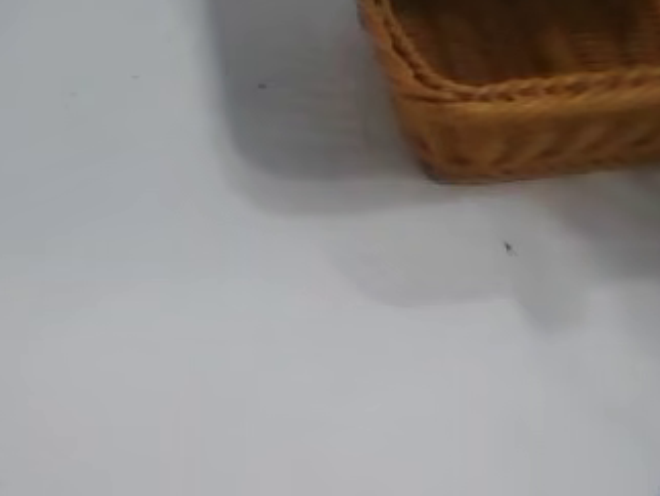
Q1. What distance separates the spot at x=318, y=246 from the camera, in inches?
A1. 16.5in.

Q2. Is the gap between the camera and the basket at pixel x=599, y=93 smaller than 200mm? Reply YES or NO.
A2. NO.

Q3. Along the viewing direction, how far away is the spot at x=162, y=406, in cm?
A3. 37.2cm.

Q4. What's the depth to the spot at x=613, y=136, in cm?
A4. 41.5cm.

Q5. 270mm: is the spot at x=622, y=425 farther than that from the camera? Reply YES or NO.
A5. YES.

